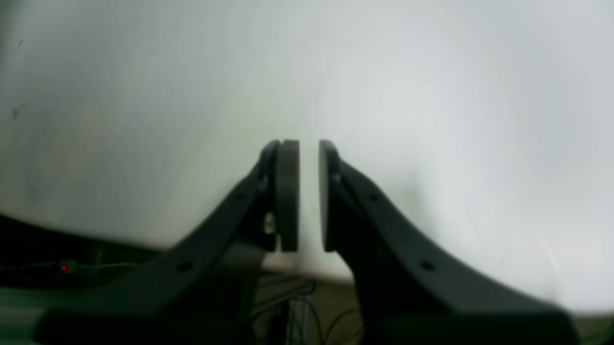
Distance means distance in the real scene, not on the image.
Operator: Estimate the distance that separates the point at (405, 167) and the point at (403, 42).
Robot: The vector from the point at (405, 167) to the point at (403, 42) has a length of 94 millimetres.
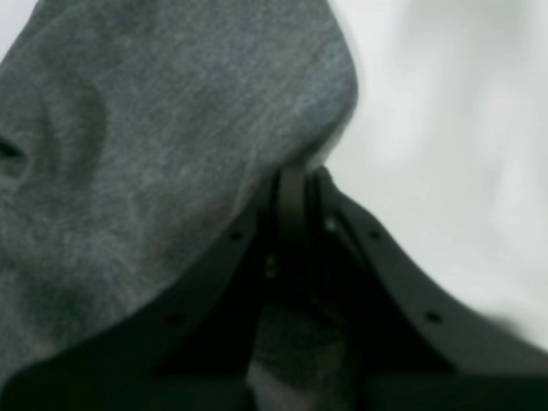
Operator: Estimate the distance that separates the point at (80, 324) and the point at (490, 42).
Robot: The vector from the point at (80, 324) to the point at (490, 42) has a length of 223 millimetres.
